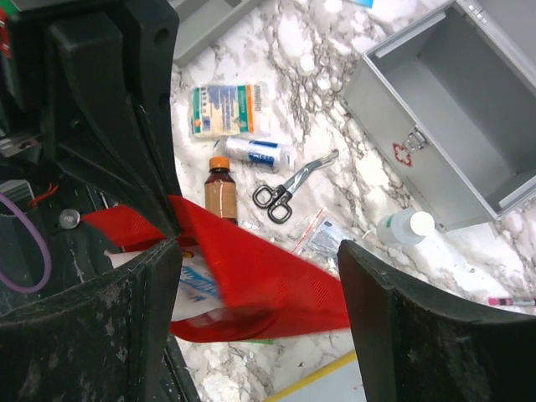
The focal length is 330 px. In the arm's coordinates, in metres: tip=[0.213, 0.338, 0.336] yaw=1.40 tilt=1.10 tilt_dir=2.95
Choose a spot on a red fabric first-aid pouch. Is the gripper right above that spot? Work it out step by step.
Red fabric first-aid pouch: pixel (276, 295)
Spot straight below the gripper: (257, 247)
Gap right in the image ≈ 0.009 m
Gap up in the image ≈ -0.021 m
Image right, in the arm's axes = (cos(yaw), sin(yaw)) = (cos(1.40), sin(1.40)) = (0.170, 0.985)
Image up, in the arm's axes = (-sin(yaw), cos(yaw)) = (-0.985, 0.170)
Move = gap right · image right + gap up · image up = 0.009 · (0.170, 0.985) + (-0.021) · (-0.985, 0.170) = (0.022, 0.005) m
Target = tip + move = (0.213, 0.338) + (0.022, 0.005) = (0.235, 0.343) m
Length of the move = √(0.022² + 0.005²) = 0.023 m
Lined up (within 0.02 m)? 0.023 ≥ 0.02, so no
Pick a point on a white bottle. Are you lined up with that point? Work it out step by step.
White bottle: pixel (406, 228)
Spot straight below the gripper: (257, 247)
Gap right in the image ≈ 0.174 m
Gap up in the image ≈ 0.043 m
Image right, in the arm's axes = (cos(yaw), sin(yaw)) = (cos(1.40), sin(1.40)) = (0.170, 0.985)
Image up, in the arm's axes = (-sin(yaw), cos(yaw)) = (-0.985, 0.170)
Move = gap right · image right + gap up · image up = 0.174 · (0.170, 0.985) + 0.043 · (-0.985, 0.170) = (-0.013, 0.179) m
Target = tip + move = (0.213, 0.338) + (-0.013, 0.179) = (0.200, 0.517) m
Length of the move = √((-0.013)² + 0.179²) = 0.179 m
Lined up (within 0.02 m)? 0.179 ≥ 0.02, so no
